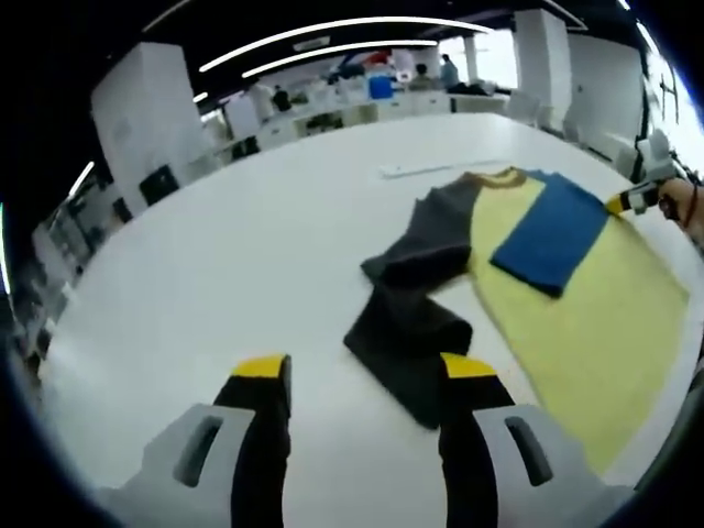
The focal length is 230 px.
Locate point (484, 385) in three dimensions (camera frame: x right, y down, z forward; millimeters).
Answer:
(44, 45, 66)

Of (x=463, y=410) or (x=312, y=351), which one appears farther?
(x=312, y=351)

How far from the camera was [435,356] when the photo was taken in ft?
0.498

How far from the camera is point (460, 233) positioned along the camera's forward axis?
250 mm

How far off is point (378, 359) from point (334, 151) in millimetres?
581

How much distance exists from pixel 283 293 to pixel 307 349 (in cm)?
7.7

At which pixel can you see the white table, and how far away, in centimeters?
(220, 275), 28.3 centimeters

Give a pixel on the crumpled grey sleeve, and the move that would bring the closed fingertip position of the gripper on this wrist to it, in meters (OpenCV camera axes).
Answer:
[413,319], offset (0.040, -0.007, 0.037)

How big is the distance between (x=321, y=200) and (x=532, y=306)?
0.337 m

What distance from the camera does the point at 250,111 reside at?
1.703 metres

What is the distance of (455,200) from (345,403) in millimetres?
283

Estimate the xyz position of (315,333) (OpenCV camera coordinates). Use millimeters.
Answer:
(-39, 66, 195)

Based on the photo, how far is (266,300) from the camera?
234 millimetres

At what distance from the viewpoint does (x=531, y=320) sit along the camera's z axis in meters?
0.156

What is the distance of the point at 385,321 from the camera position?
0.566ft

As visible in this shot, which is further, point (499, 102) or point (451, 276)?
point (499, 102)

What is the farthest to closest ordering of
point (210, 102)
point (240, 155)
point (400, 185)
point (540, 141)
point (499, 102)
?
point (210, 102)
point (240, 155)
point (499, 102)
point (540, 141)
point (400, 185)

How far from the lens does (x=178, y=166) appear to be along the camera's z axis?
173.9 centimetres

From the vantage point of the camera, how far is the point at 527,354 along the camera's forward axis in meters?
0.137
